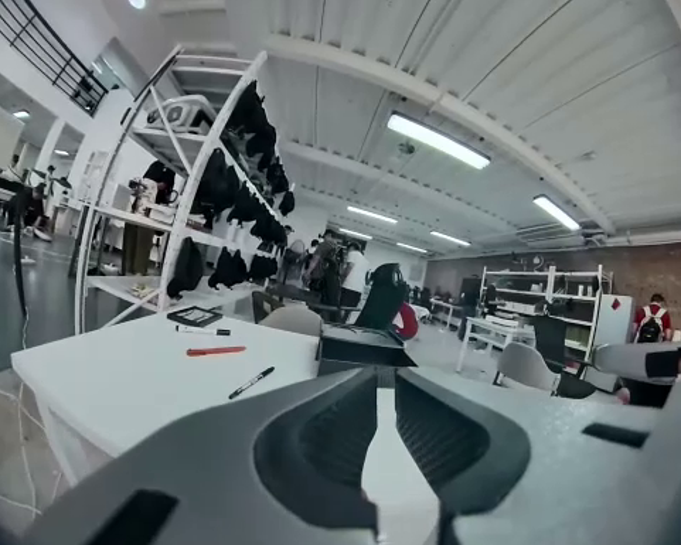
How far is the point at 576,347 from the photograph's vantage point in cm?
199.5

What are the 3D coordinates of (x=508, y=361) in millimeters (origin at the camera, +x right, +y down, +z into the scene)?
(1098, 625, 1095)

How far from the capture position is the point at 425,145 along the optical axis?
231.0cm

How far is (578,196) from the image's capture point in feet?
5.388

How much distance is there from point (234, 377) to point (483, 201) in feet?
13.623

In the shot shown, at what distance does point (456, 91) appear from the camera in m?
1.372

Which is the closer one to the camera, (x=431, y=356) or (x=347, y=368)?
(x=347, y=368)

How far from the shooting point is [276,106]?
228.6 cm

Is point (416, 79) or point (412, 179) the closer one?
point (416, 79)

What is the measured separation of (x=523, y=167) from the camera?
1903 mm

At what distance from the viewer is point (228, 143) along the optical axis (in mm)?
1164

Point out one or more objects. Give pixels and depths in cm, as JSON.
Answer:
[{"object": "pen", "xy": [217, 350], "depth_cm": 45.1}]

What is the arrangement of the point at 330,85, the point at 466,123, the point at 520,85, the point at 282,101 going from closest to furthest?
the point at 520,85 → the point at 466,123 → the point at 330,85 → the point at 282,101

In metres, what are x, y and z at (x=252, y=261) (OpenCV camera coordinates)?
(-0.764, -0.094, 1.846)

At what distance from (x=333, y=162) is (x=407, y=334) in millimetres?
2948

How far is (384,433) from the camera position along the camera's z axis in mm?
294

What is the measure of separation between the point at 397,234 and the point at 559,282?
12.102 ft

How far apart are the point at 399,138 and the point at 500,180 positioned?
1.603 meters
